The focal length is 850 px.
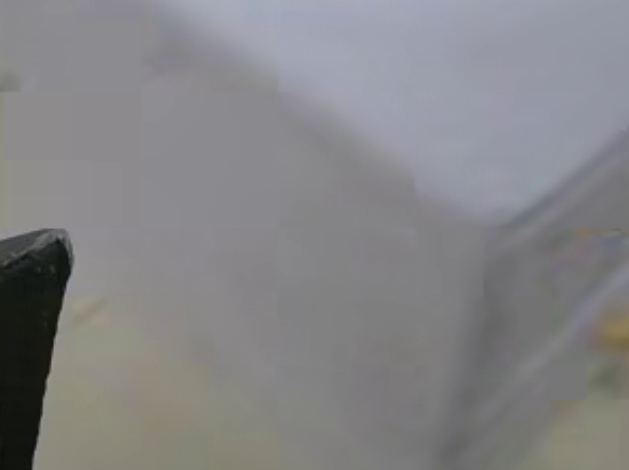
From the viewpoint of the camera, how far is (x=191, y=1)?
0.681ft

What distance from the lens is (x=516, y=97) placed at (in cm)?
18.2

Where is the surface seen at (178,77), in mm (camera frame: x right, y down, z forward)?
(-32, -37, 194)

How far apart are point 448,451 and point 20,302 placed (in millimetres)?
128

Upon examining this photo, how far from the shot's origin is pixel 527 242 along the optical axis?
0.506 ft

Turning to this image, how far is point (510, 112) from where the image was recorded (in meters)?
0.177

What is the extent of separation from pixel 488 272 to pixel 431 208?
15 millimetres

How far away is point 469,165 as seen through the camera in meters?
0.160

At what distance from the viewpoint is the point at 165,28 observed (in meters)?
0.190

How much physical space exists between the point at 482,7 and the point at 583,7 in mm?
26

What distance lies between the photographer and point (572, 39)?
0.667 feet

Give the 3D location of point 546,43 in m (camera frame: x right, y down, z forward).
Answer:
(0.055, -0.046, 0.202)

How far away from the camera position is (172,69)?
195 mm

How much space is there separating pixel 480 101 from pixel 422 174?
0.106 ft

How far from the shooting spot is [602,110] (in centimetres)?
18.0

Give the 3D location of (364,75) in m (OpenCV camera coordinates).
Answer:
(0.011, -0.035, 0.185)
